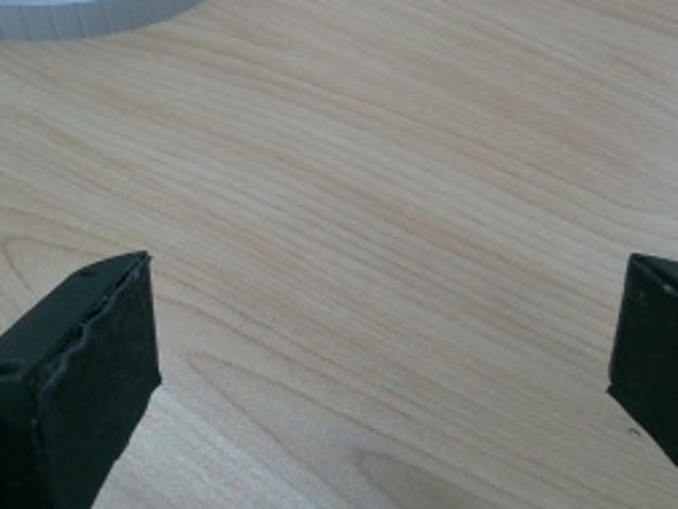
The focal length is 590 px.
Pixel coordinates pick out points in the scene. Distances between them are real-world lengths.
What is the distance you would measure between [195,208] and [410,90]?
103mm

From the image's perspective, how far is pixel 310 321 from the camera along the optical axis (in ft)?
0.533

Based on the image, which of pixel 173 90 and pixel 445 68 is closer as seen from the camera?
pixel 173 90

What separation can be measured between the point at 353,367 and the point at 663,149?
0.521 feet

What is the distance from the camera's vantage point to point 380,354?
0.519 ft

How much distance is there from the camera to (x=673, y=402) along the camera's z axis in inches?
3.38

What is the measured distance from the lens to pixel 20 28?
22.5 centimetres

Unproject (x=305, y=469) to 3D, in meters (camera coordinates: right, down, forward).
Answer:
(-0.008, 0.050, 0.137)

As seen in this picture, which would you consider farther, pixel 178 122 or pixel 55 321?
pixel 178 122

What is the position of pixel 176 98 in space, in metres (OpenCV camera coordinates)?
(-0.061, -0.058, 0.216)

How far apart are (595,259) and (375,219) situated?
72mm

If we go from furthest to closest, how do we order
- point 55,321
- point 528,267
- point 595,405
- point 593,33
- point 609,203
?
point 593,33
point 609,203
point 528,267
point 595,405
point 55,321

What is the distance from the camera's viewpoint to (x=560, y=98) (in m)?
0.241

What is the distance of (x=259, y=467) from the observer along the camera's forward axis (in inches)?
5.36

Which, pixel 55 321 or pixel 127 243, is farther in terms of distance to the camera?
pixel 127 243

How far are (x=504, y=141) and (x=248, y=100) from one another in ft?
0.319

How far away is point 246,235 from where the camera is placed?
0.587ft

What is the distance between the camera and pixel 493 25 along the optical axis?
273 millimetres

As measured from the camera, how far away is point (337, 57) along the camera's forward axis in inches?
9.57

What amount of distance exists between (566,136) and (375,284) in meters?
0.109

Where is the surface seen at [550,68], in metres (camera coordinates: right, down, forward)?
(0.092, -0.081, 0.255)

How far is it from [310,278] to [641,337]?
0.318 feet

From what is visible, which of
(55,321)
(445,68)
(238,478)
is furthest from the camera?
(445,68)
